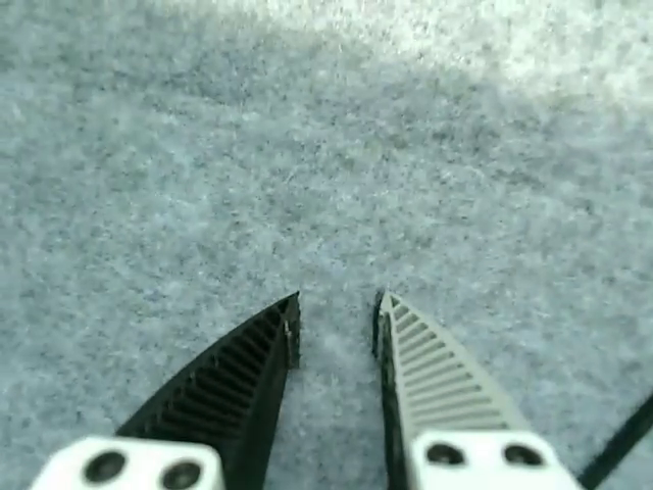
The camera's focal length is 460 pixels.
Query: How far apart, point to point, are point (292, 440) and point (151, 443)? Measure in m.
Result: ~0.065 m
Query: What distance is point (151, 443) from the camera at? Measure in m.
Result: ~0.083 m
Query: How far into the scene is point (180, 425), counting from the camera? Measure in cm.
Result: ~9.4 cm
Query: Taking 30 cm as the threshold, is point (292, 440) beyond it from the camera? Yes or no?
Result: no
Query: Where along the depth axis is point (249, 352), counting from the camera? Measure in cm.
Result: ~11.6 cm
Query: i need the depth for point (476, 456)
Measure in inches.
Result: ~3.1 in
